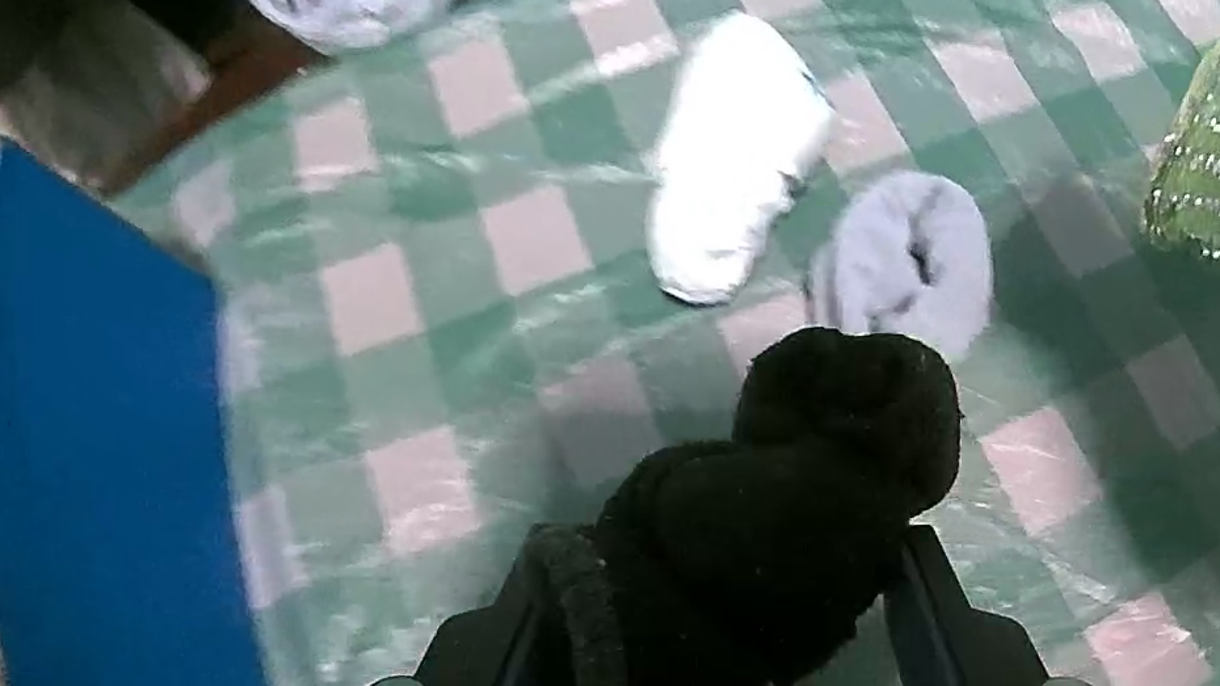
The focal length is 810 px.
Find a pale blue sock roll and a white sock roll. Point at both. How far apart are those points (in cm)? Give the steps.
Pale blue sock roll: at (908, 259), depth ~ 21.5 cm
White sock roll: at (737, 159), depth ~ 23.7 cm
Difference in the image plane ~ 5.6 cm
Depth difference = 23.7 - 21.5 = 2.2 cm
Straight-line distance = sqrt(difference in the image plane**2 + depth difference**2) = sqrt(5.6**2 + 2.2**2) = 6.0 cm
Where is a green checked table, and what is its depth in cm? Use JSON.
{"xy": [1099, 3], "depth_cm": 29.4}
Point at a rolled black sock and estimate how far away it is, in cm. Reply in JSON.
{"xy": [798, 446], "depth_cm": 11.3}
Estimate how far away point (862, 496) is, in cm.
10.7
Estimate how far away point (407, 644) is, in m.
0.207
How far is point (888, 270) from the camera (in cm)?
21.3
